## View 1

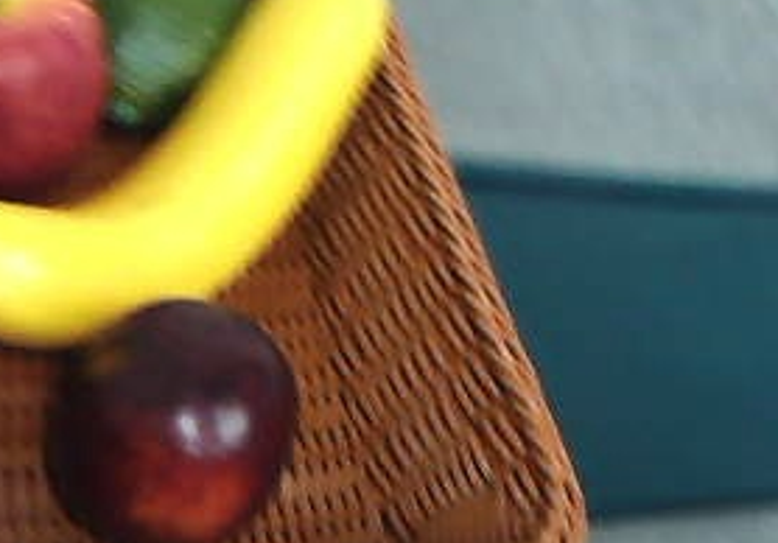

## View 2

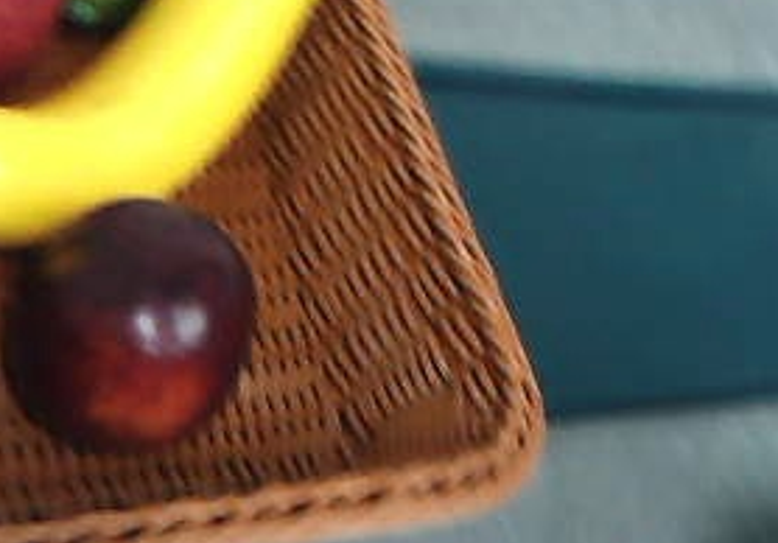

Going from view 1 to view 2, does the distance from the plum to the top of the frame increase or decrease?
Decrease.
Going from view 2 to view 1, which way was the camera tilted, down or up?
Up.
